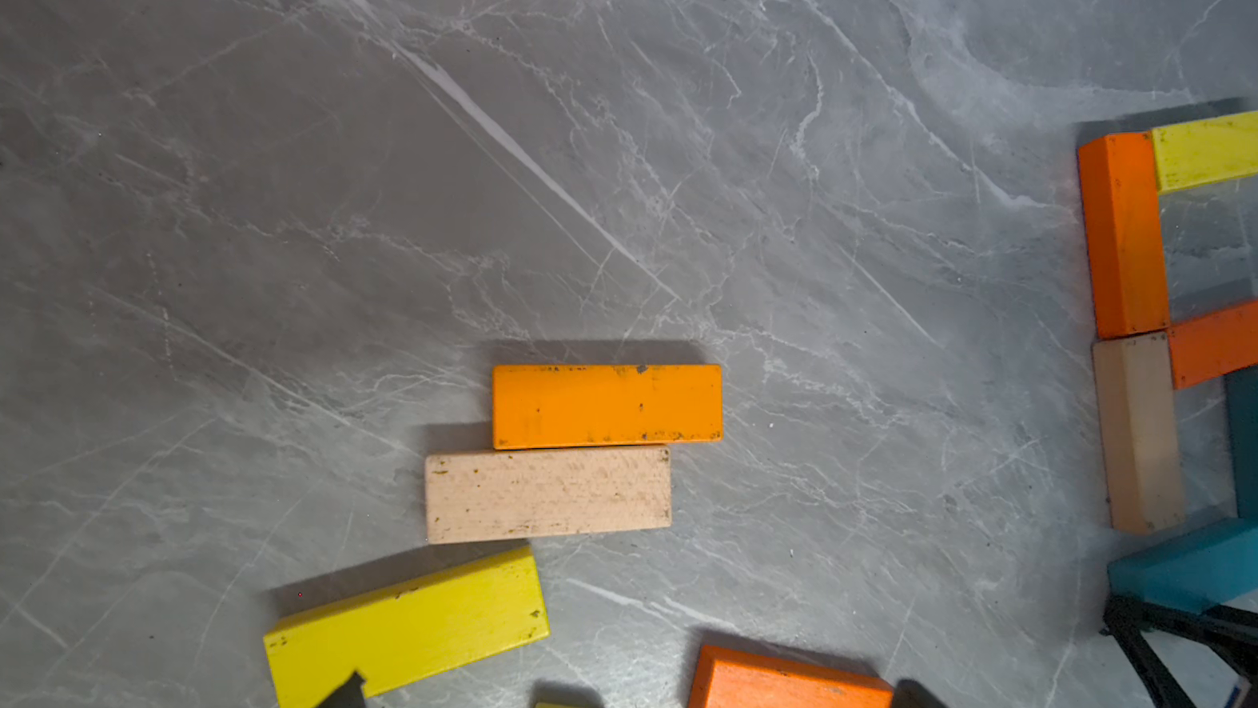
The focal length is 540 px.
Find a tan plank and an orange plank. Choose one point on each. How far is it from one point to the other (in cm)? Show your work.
Tan plank: at (1139, 430), depth ≈ 25.8 cm
Orange plank: at (1124, 237), depth ≈ 25.6 cm
Offset in the image plane ≈ 8.7 cm
Depth offset = 25.8 − 25.6 = 0.2 cm
Total distance = √(offset in the image plane² + depth offset²) = √(8.7² + 0.2²) = 8.7 cm
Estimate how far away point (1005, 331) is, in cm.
25.5
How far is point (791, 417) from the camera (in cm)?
22.9
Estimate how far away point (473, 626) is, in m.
0.190
